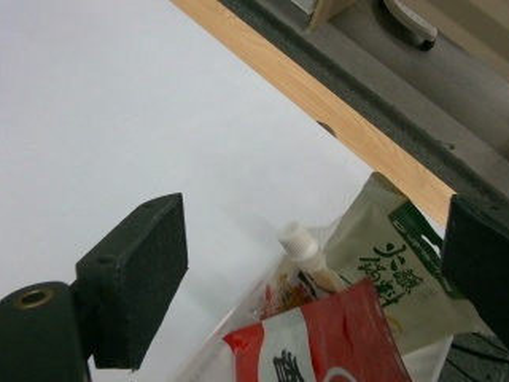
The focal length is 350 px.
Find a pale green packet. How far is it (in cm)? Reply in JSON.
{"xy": [377, 247], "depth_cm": 27.9}
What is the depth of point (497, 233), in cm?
7.8
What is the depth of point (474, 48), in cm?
121.1
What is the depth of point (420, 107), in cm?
150.6
